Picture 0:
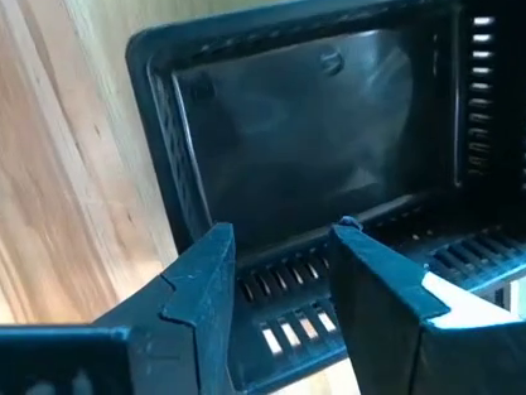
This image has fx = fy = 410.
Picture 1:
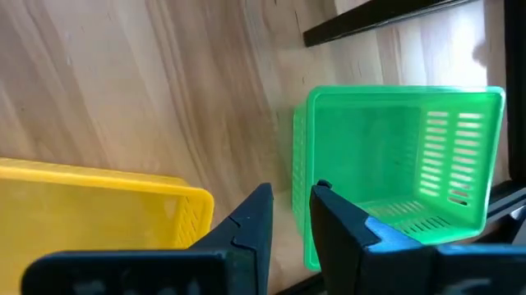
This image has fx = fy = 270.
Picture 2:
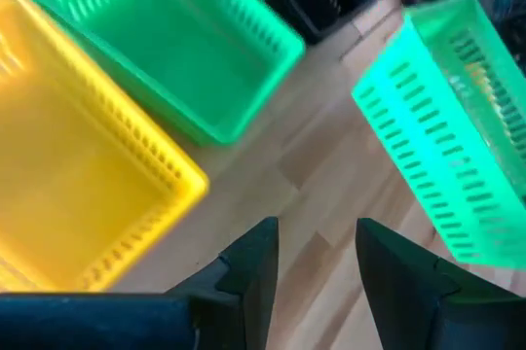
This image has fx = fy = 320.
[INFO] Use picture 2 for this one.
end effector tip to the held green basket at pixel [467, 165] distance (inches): 4
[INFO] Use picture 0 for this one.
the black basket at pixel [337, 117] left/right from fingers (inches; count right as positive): 2
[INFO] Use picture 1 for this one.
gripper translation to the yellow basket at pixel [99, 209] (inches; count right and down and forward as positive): -5, 2, 2
